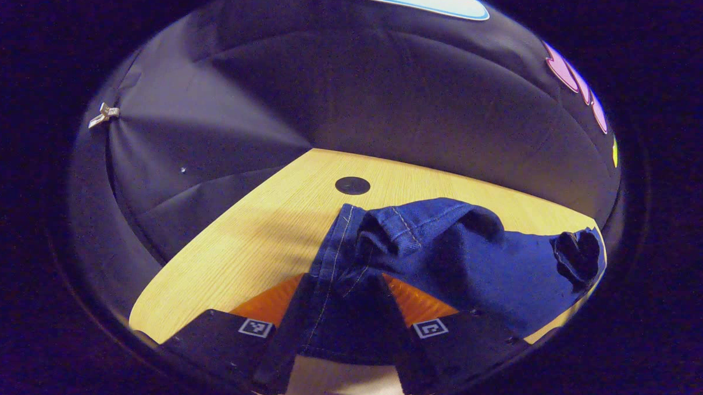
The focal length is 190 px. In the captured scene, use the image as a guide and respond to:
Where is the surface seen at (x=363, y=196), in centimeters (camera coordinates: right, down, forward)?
(1.7, -0.2, 26.2)

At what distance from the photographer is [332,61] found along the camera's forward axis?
0.222 metres

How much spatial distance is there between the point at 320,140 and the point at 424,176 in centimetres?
22.8

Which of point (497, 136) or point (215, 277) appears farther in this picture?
point (497, 136)

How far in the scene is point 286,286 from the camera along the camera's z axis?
10.1 centimetres

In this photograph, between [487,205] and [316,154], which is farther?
[316,154]

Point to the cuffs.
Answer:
(346, 286)

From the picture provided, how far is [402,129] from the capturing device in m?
0.305

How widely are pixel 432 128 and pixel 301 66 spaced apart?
0.260m

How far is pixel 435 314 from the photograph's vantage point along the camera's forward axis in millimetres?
66

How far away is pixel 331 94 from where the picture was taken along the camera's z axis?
0.914ft

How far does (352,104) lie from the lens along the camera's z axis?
0.941 ft

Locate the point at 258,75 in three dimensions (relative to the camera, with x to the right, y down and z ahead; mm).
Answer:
(-180, -272, 256)

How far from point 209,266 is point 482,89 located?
1.497ft

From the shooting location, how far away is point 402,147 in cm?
33.8

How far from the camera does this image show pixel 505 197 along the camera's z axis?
282 mm

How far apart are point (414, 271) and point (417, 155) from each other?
0.270 meters

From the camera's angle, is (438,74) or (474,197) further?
(474,197)
